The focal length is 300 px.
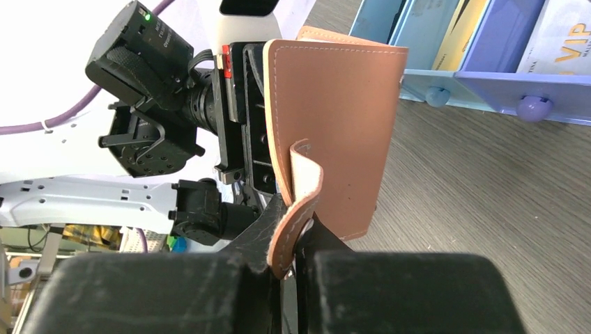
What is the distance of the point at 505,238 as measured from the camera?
0.737ft

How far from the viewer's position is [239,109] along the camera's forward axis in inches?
7.66

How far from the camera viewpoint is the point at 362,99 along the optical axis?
0.134 m

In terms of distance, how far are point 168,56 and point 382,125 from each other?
172 mm

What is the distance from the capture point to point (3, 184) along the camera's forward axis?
0.346 meters

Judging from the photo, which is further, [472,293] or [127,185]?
[127,185]

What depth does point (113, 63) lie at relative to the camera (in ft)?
0.694

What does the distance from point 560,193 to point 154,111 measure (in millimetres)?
321

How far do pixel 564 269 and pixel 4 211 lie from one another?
529 millimetres

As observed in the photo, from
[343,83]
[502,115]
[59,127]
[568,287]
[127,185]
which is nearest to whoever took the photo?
[343,83]

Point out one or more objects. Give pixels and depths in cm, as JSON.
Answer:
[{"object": "pale VIP card", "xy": [565, 30], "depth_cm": 20.8}, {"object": "orange card", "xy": [456, 30], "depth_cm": 27.8}]

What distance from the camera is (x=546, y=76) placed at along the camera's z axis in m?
0.162

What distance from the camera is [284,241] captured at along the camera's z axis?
3.22 inches

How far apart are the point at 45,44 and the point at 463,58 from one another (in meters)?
0.655

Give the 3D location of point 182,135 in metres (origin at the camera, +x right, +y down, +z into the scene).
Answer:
(-0.110, -0.031, 0.286)

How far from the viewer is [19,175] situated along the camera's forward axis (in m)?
0.299

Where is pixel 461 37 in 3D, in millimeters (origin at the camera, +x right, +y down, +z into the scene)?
(150, -119, 272)
